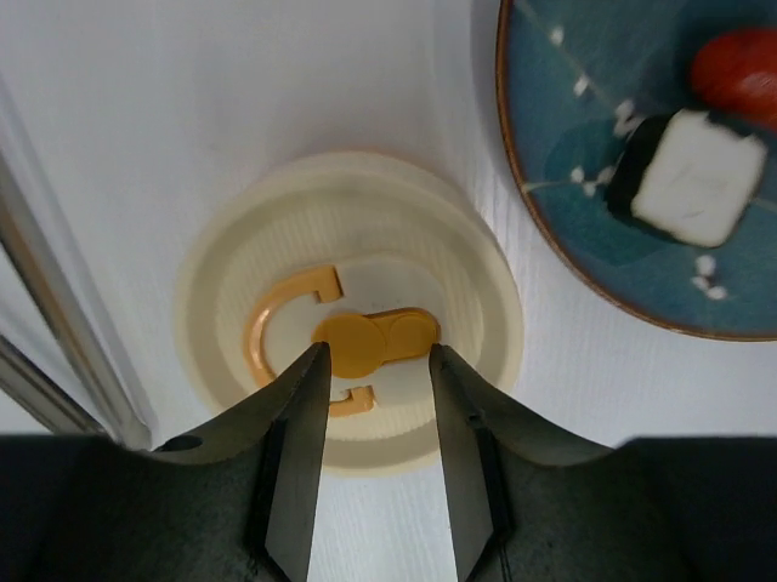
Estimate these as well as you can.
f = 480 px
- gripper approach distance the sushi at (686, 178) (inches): 2.1
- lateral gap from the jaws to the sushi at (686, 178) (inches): right by 4.0
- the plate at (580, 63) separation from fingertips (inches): 4.9
